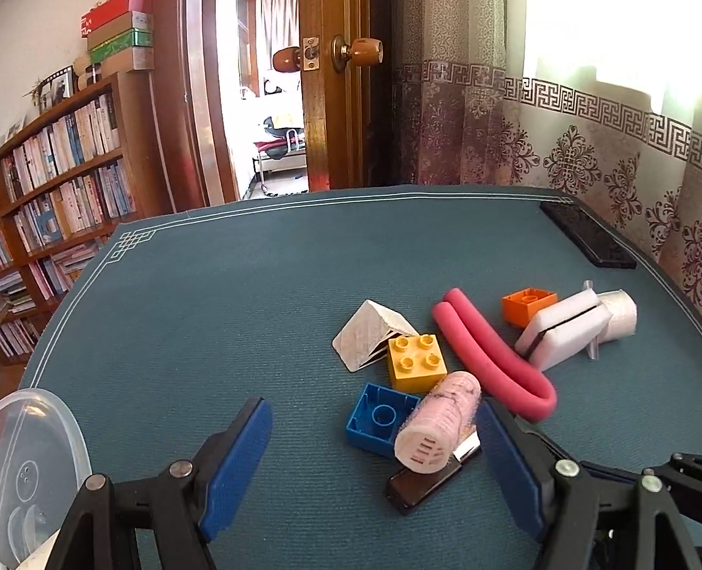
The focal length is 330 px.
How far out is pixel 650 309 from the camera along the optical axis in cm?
23.6

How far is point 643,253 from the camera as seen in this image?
32.1 centimetres

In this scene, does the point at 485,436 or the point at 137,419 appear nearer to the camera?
the point at 485,436

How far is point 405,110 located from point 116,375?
0.78 m

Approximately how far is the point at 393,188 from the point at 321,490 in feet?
1.36

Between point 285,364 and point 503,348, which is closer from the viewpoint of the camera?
point 503,348

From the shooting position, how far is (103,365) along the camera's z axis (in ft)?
0.71

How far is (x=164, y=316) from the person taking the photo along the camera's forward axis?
264 millimetres

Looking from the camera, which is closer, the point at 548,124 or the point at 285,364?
the point at 285,364

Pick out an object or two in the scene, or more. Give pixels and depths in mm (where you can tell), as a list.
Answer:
- green tablecloth (220,325): 253 mm
- orange brick (529,306): 201 mm
- cream tube (34,564)
- metal band (423,485)
- folded white card (369,330): 210 mm

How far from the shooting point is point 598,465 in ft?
0.40

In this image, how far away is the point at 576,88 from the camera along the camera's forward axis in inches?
15.19

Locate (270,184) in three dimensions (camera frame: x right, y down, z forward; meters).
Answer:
(-0.801, -1.000, 3.061)

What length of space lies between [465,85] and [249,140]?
8.600 feet

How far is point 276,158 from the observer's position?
2.79 metres

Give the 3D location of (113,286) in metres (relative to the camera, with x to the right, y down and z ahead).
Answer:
(-0.283, -0.006, 0.313)

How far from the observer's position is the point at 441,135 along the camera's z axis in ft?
1.96

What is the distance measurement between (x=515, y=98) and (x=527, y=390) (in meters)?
0.49
